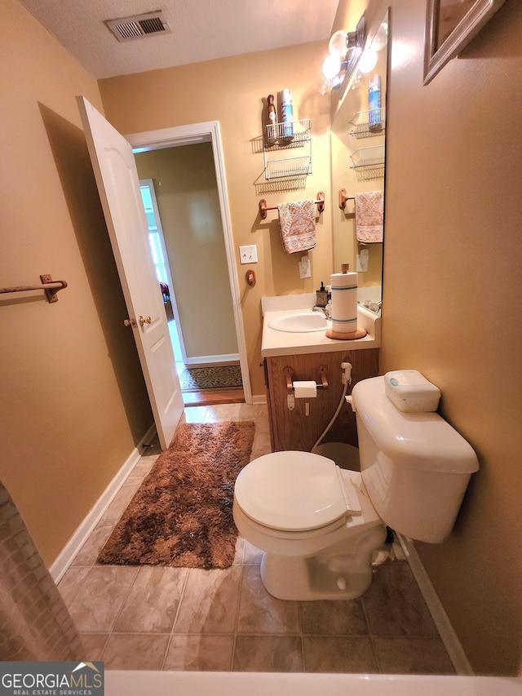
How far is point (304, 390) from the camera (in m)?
1.177
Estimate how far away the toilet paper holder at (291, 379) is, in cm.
126.9
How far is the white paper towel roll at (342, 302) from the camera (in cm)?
121.5
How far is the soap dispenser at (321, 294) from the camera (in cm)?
181.4
